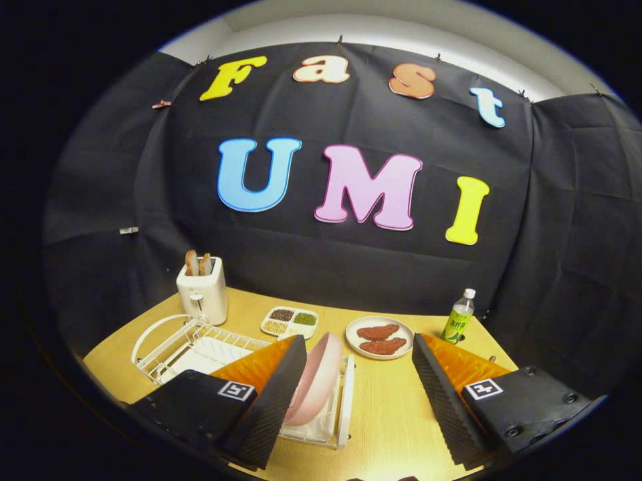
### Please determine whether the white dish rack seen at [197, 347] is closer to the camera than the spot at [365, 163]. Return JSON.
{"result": true}

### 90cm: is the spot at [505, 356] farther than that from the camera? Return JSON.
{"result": false}

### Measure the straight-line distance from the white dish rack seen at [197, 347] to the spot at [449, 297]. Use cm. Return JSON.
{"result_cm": 95.5}

